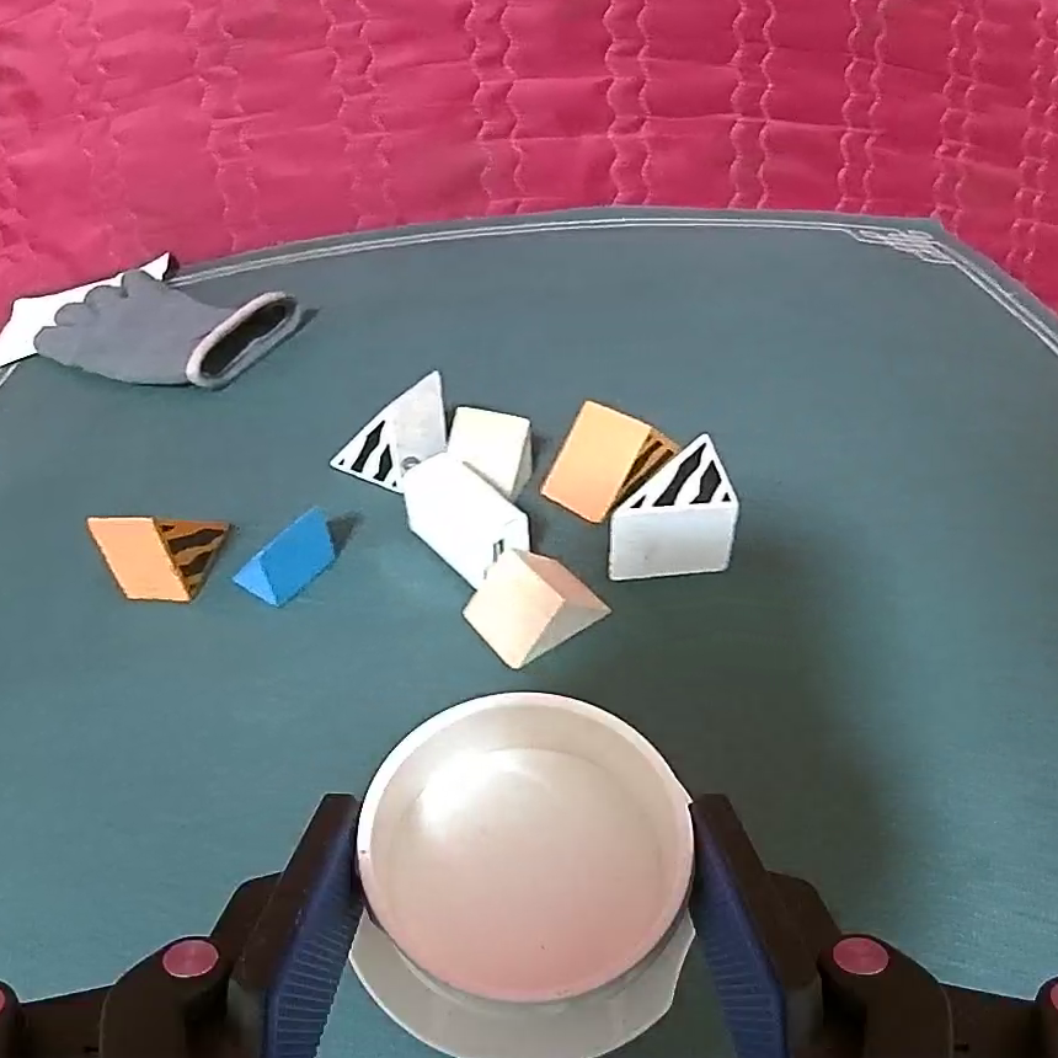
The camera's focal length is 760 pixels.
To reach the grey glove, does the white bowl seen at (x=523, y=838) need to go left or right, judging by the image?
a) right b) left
b
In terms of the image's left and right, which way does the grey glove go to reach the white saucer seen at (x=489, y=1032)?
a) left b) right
b
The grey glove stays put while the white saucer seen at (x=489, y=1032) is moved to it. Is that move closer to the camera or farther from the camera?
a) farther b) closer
a
